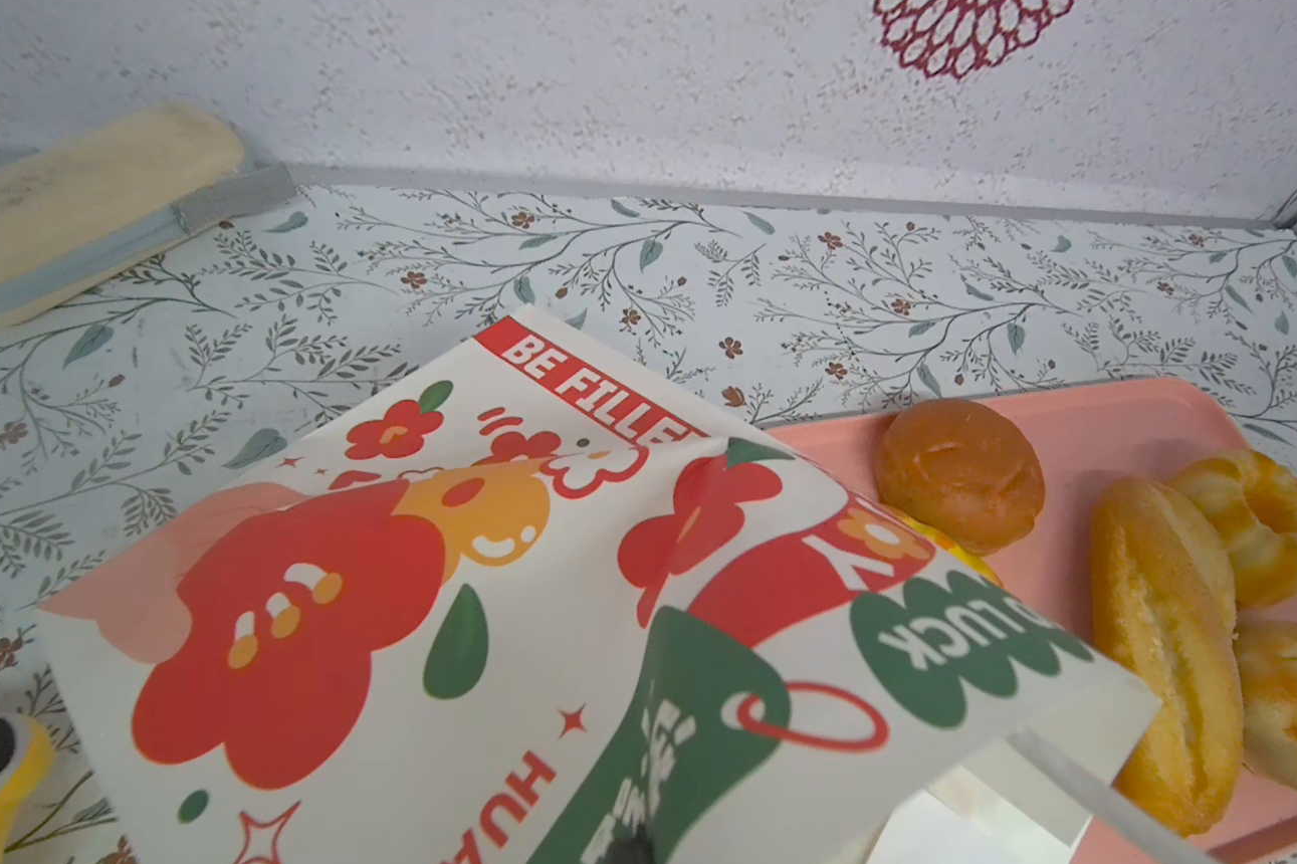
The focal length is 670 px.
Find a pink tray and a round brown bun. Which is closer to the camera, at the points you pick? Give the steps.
Pink tray: pixel (1103, 431), depth ≈ 47.5 cm
Round brown bun: pixel (955, 464), depth ≈ 37.8 cm
Depths: 37.8 < 47.5
Closer: round brown bun
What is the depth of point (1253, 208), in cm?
69.4
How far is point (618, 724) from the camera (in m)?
0.134
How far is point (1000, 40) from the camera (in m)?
0.513
